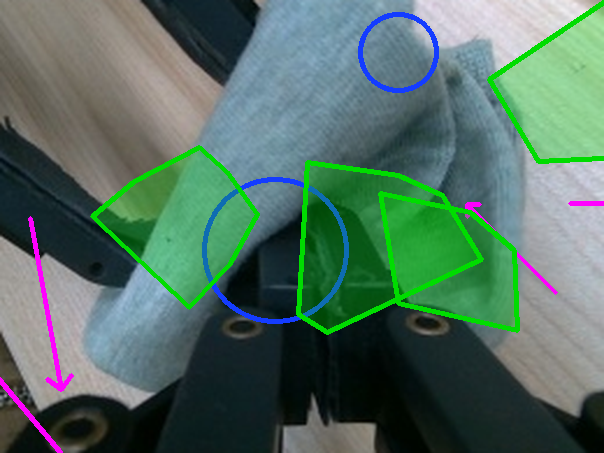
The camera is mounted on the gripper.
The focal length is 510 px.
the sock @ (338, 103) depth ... 77 mm.
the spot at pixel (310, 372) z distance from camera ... 68 mm.
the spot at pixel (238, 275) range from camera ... 77 mm.
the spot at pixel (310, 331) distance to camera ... 66 mm.
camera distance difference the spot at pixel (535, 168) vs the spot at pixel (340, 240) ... 48 mm.
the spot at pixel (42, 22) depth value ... 166 mm.
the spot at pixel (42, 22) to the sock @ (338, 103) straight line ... 142 mm.
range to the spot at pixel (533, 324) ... 114 mm.
